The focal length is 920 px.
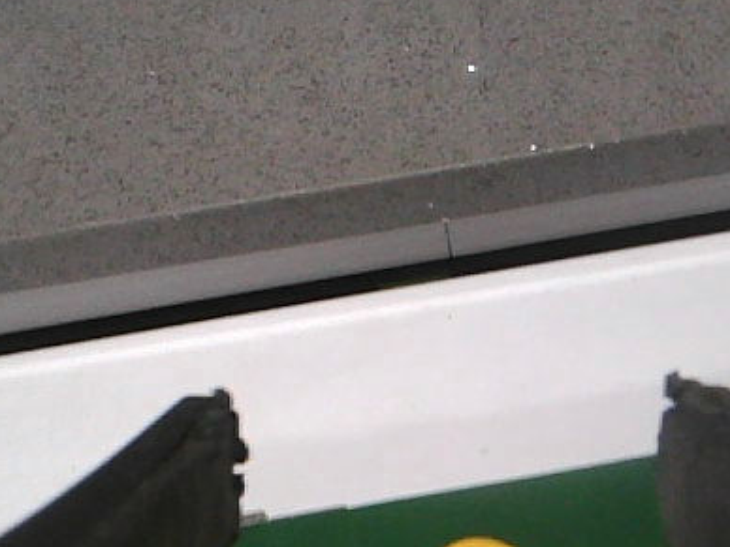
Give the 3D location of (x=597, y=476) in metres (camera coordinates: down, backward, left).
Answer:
(0.084, -0.378, -0.096)

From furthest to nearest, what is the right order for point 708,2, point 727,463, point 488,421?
1. point 708,2
2. point 488,421
3. point 727,463

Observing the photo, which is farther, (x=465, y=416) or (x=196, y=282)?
(x=196, y=282)

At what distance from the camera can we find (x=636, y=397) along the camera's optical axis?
0.474m

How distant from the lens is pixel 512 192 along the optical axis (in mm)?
487

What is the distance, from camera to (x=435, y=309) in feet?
1.752

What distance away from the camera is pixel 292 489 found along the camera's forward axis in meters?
0.477

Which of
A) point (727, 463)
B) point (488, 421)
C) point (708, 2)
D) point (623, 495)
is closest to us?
point (727, 463)

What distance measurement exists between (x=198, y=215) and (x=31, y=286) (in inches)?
4.19

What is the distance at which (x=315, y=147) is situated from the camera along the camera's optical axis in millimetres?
498

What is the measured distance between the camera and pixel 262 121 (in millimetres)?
518

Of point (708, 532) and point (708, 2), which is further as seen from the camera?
point (708, 2)

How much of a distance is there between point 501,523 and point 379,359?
161 millimetres

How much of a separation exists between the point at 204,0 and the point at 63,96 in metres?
0.111

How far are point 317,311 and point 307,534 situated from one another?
0.597 feet

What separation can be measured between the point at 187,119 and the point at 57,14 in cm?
15.9

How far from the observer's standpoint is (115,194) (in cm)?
50.0

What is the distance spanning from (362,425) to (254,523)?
112mm

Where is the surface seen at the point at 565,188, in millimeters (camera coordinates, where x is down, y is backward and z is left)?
(-45, -488, -108)

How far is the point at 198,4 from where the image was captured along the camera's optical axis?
23.79 inches

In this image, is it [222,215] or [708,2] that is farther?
[708,2]

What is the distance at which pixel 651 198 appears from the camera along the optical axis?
51.4cm

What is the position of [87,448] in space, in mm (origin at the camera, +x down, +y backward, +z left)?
(93, -517, 148)
